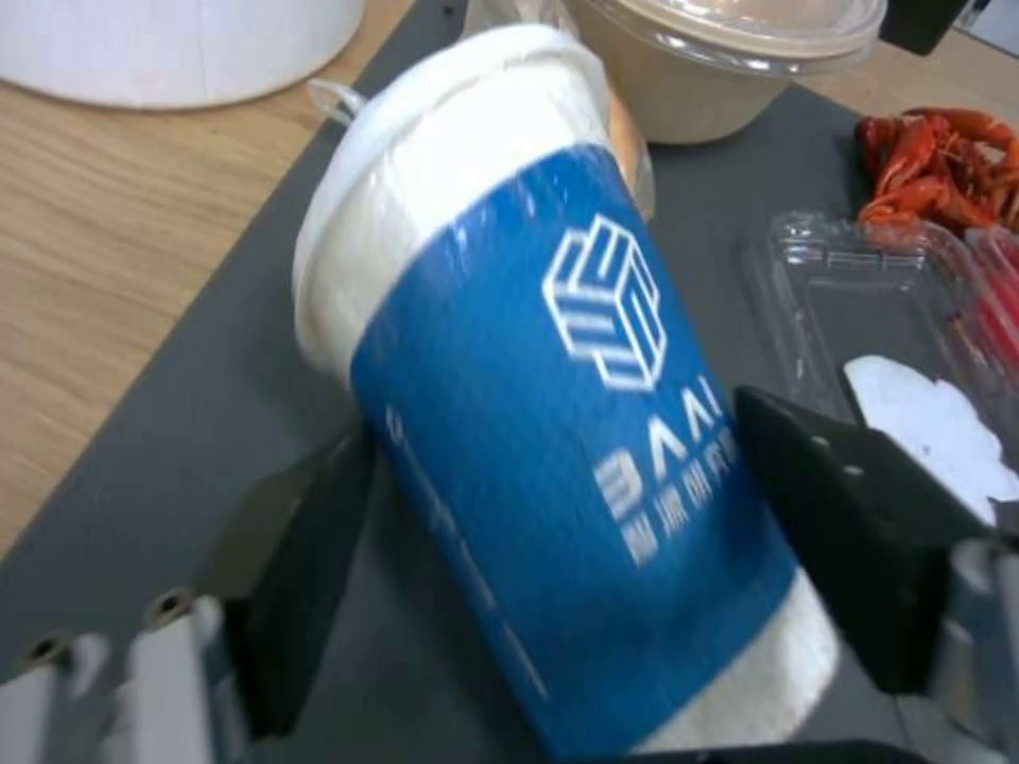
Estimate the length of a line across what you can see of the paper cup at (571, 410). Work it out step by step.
True size ≈ 7.1 cm
Opposite edges: (402, 480), (703, 356)
Size in pixels = √((703 − 402)² + (480 − 356)²) = 326 px
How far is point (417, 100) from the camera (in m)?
0.107
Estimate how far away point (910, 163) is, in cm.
27.5
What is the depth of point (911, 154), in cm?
27.6
